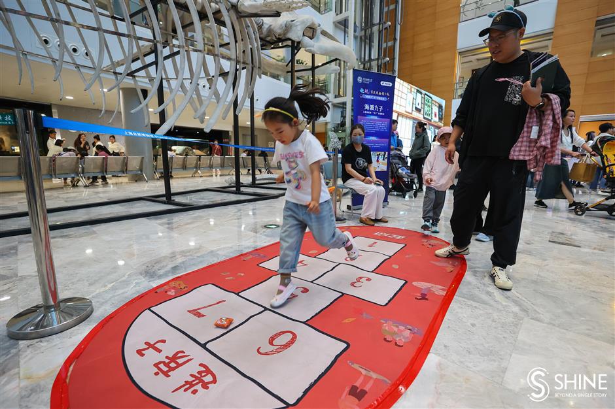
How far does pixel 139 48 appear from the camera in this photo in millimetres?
3703

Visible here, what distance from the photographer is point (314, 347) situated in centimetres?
128

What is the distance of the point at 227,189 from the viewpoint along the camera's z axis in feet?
21.5

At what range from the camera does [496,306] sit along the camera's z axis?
5.55 ft

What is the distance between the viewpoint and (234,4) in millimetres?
3504

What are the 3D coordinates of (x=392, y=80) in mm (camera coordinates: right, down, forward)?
(1397, -2045, 4648)

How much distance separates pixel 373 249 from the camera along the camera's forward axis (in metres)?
2.70

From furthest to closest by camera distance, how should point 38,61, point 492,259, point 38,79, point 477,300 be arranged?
1. point 38,79
2. point 38,61
3. point 492,259
4. point 477,300

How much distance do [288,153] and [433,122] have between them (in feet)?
44.4

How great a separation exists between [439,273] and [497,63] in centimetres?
156

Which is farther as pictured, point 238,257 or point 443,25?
point 443,25

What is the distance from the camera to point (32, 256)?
2488 millimetres

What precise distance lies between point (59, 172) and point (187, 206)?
16.5ft

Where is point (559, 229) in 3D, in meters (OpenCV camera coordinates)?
(3.17, 0.32, 3.54)

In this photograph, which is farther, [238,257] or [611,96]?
[611,96]

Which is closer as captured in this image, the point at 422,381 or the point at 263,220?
the point at 422,381

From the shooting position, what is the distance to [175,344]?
4.29 feet

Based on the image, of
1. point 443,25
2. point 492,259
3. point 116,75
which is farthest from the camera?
point 443,25

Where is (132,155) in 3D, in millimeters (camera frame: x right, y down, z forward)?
(-5966, -1684, 9609)

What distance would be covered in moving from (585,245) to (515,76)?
2.24 meters

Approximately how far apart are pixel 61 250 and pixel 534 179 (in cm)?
396

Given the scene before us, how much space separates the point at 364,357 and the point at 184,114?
50.4 ft

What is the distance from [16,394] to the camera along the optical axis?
1.05m
